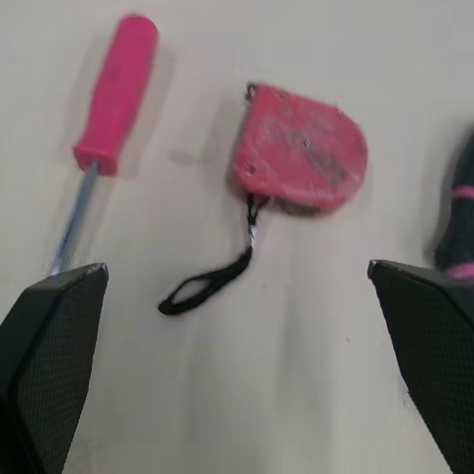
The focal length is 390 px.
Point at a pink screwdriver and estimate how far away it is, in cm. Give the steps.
Pixel: (118, 88)
Endpoints: (79, 139), (119, 152)
Span in pixels = sqrt((119 - 79)^2 + (152 - 139)^2) = 42 px
True span ≈ 1.8 cm
Distance = focal length * true span / span in pixels = 390 * 1.8 / 42 = 16.7 cm
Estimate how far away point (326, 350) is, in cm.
15.6
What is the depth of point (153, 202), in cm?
17.6
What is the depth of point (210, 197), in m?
0.181
